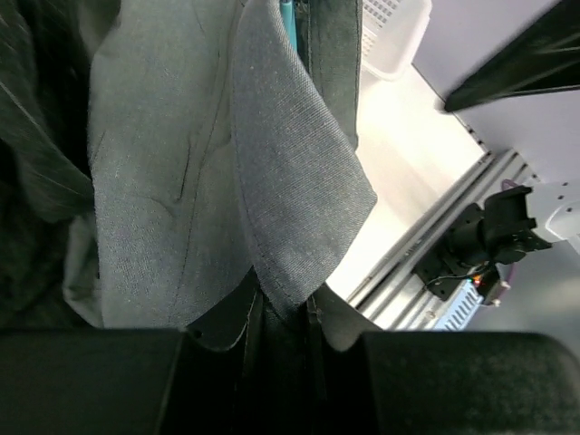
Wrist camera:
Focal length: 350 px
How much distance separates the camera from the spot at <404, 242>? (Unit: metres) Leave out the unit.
0.543
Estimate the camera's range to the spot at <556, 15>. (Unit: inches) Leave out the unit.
4.7
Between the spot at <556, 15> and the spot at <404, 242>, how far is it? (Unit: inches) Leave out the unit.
17.5
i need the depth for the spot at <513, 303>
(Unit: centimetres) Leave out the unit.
58.8
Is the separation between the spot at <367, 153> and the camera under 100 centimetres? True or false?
True
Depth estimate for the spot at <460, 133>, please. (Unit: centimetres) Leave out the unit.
68.6
